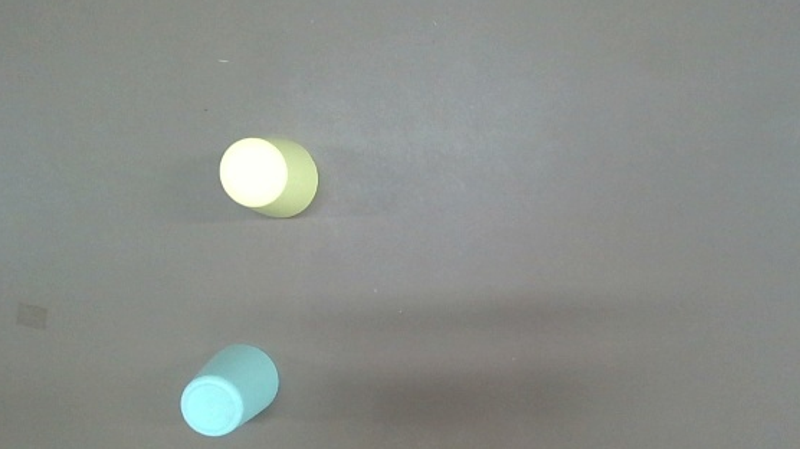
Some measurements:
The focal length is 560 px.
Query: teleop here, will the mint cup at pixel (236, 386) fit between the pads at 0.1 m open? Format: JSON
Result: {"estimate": true}
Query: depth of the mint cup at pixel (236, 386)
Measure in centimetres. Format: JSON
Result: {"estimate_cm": 48.6}
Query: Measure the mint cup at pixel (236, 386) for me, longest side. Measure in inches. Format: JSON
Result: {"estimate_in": 3.9}
